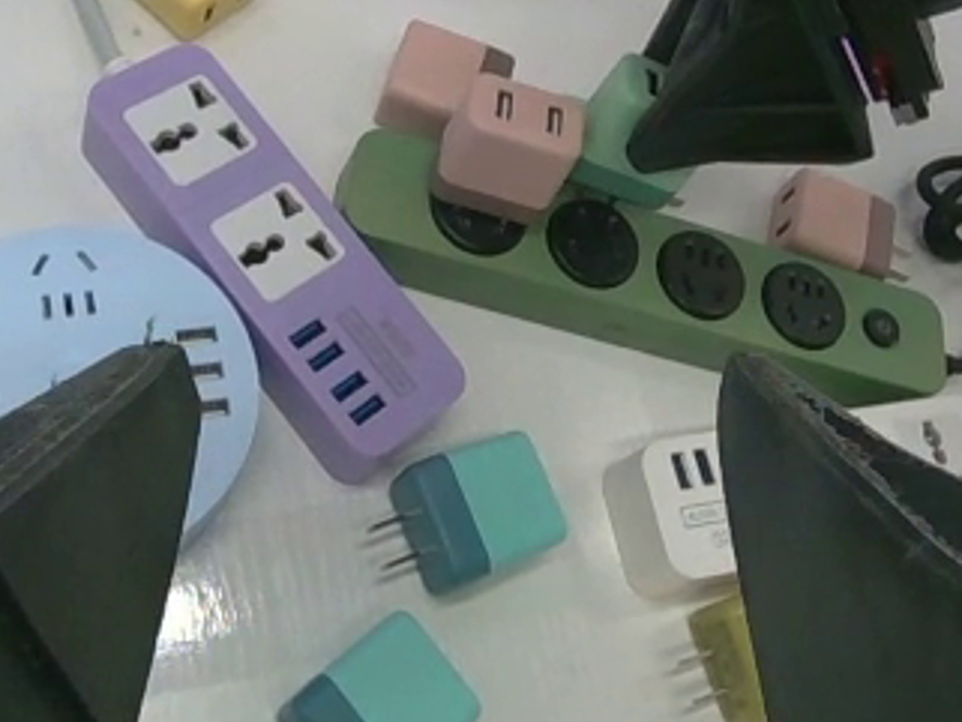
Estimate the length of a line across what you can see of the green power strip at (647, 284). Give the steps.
Actual span: about 24.8 cm
Opposite edges: (340, 189), (944, 376)
Span in the image = sqrt((944 - 340)^2 + (376 - 189)^2) = 632 px
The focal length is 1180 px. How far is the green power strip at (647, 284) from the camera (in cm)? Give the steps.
Depth = focal length * actual span / span in the image = 1180 * 24.8 / 632 = 46.3 cm
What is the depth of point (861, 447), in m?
0.11
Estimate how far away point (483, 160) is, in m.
0.39
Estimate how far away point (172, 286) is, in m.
0.37
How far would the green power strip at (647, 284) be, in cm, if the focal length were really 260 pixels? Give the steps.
Depth = focal length * actual span / span in the image = 260 * 24.8 / 632 = 10.2 cm
